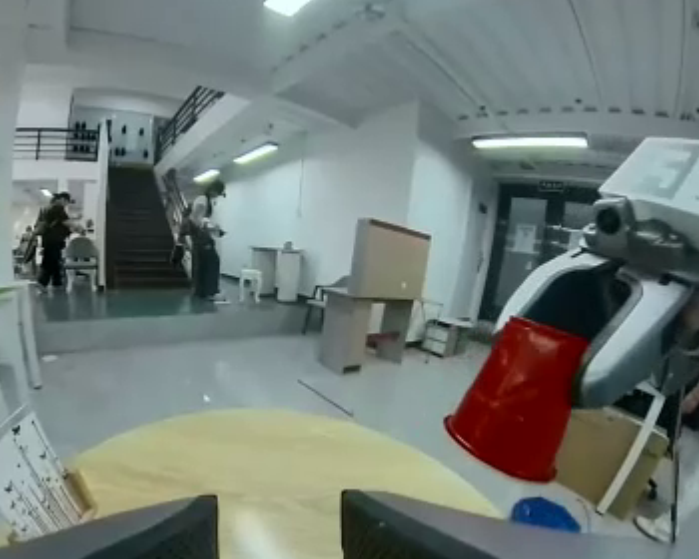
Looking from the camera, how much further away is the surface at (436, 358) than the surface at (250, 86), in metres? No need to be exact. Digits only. 0.8
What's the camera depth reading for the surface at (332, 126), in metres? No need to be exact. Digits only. 3.9
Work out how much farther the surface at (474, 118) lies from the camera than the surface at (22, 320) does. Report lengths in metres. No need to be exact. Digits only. 2.4
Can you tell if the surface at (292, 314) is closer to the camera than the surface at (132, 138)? Yes
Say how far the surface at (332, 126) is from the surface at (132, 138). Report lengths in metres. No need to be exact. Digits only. 3.7
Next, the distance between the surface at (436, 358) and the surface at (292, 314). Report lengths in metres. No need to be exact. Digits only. 1.8
